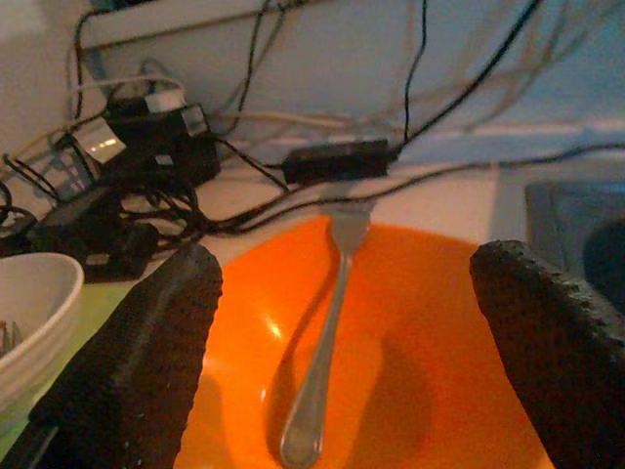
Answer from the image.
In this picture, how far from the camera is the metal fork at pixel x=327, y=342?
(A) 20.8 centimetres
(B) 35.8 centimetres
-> A
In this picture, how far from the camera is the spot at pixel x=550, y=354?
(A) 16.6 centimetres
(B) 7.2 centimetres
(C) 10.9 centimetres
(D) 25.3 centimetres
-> B
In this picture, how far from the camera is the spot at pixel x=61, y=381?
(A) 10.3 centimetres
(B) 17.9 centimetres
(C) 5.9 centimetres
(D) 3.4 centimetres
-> C
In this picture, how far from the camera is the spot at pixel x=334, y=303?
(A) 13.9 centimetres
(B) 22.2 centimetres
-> B
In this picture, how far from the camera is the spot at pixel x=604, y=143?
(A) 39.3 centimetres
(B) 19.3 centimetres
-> A
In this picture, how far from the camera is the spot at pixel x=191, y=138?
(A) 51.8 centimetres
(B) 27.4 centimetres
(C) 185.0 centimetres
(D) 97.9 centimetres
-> A
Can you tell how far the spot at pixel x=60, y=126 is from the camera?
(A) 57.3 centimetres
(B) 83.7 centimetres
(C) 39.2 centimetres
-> A
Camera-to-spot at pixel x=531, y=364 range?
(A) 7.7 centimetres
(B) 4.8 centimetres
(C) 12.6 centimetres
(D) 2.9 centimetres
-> A
